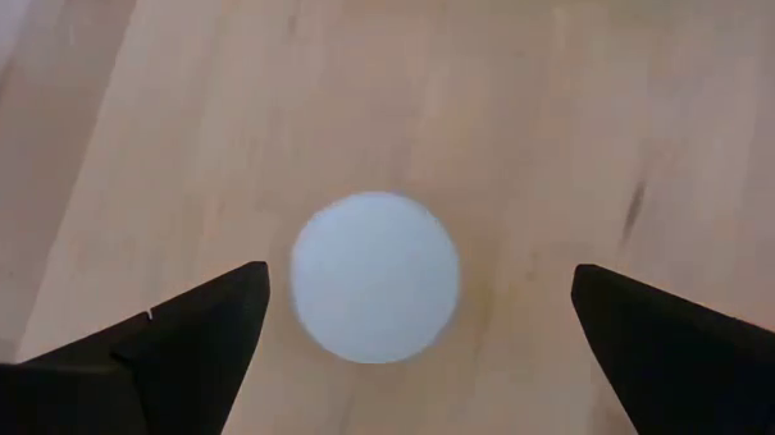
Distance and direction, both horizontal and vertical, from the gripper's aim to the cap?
Left: 0.8 cm / up: 0.1 cm
